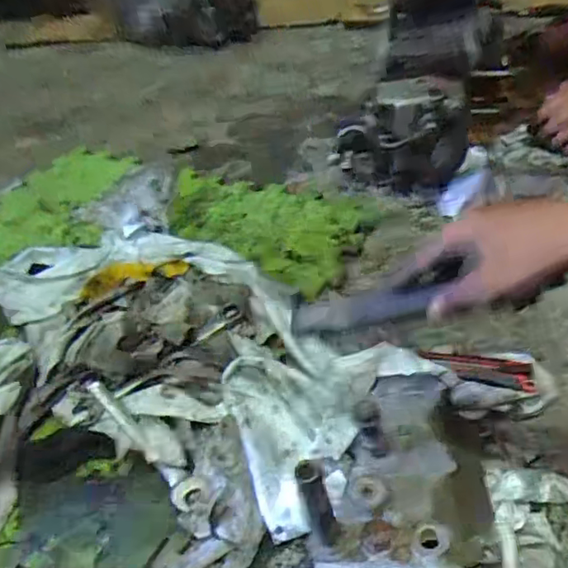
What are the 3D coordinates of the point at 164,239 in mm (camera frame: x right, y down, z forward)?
(-157, -58, 746)

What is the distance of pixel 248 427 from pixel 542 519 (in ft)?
0.873

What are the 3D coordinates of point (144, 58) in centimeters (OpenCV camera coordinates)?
(-30.2, -48.7, 122.0)

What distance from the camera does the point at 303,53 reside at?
1.170m

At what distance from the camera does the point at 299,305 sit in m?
0.668

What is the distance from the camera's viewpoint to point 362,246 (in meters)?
0.737

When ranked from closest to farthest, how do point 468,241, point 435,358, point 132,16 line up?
point 468,241 < point 435,358 < point 132,16

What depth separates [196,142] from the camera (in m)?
0.969

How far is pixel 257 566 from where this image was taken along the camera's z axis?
1.590ft

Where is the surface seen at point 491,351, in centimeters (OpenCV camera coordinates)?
(22.6, 7.3, 61.6)

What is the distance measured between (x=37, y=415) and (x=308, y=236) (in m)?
0.381

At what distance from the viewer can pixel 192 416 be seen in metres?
0.555

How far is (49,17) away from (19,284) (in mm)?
886

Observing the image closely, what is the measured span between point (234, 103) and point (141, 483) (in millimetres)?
784

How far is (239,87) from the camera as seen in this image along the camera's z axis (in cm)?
112.0

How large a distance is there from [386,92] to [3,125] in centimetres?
72.8

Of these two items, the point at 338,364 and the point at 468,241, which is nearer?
the point at 468,241

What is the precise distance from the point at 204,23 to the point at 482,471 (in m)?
1.096

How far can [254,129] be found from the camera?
98.3 cm

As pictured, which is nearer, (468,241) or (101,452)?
(468,241)

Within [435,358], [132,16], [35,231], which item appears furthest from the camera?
[132,16]

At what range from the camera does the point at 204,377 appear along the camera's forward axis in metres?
0.586
